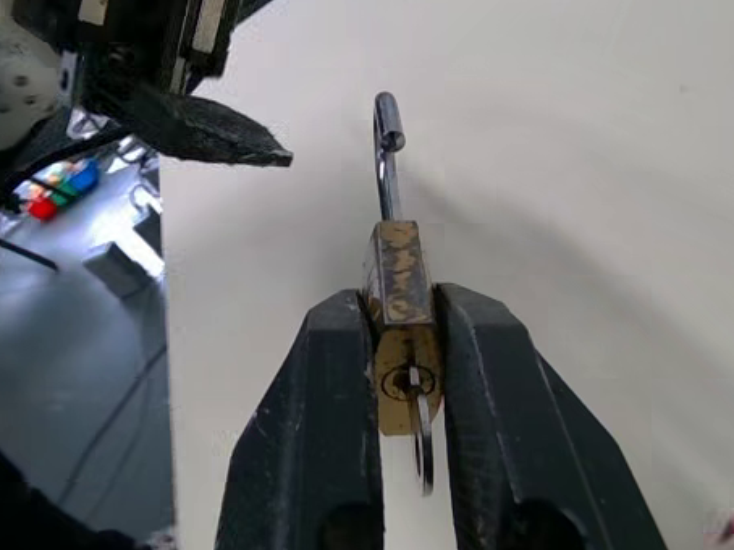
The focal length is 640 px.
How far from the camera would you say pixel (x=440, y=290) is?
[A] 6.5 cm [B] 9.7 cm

[B]

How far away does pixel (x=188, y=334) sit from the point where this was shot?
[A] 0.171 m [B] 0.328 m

[B]

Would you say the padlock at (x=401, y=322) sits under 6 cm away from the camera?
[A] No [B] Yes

[A]

